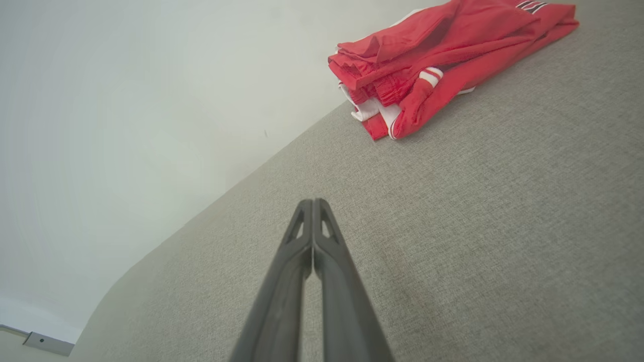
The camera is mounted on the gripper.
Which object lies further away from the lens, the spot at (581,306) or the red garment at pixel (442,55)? The farther one is the red garment at pixel (442,55).
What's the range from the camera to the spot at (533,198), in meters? About 0.149 m.
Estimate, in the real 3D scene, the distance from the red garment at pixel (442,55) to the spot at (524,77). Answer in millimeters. 75 mm
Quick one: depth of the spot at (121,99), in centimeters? I'd say 52.4 cm.
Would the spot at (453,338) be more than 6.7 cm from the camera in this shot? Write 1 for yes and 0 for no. 1
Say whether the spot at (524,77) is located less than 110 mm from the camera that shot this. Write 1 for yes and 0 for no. 0
